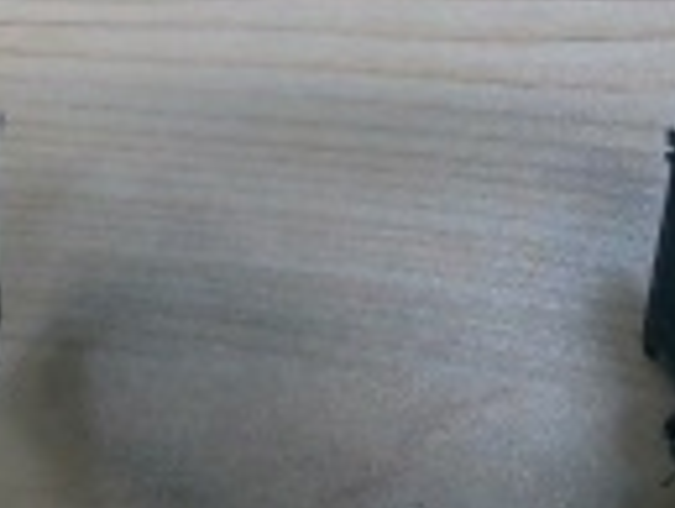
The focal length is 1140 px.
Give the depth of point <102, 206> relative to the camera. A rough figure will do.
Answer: 12 centimetres
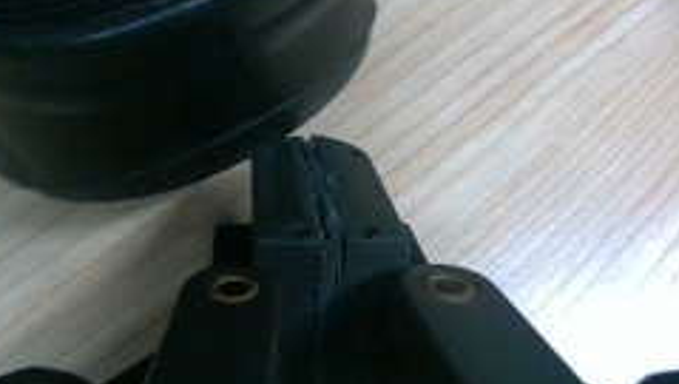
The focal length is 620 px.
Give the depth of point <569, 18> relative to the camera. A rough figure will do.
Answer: 15 centimetres
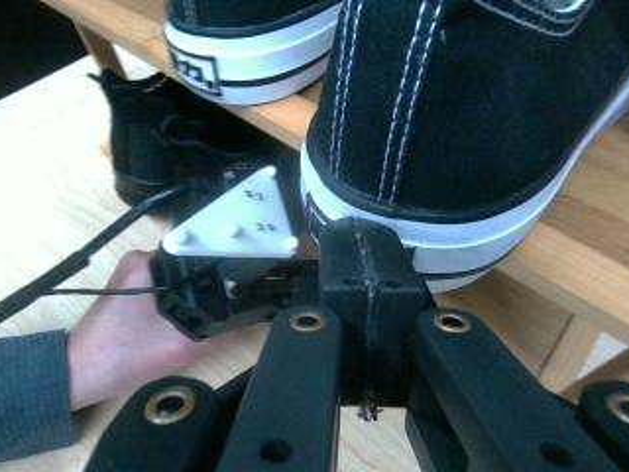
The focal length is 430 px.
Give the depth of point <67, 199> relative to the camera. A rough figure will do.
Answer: 41 centimetres
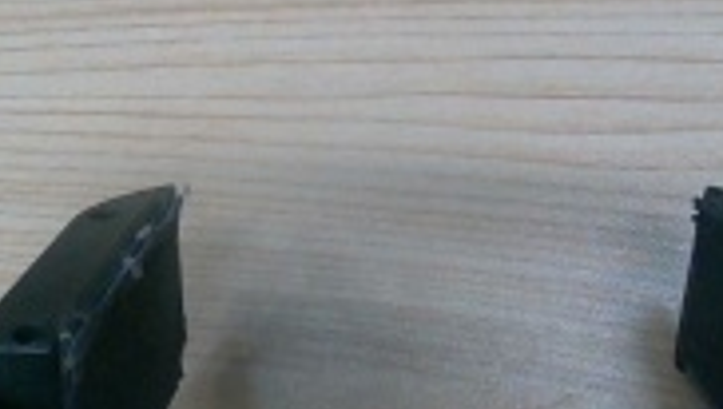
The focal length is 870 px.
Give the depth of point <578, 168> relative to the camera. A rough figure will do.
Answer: 12 centimetres
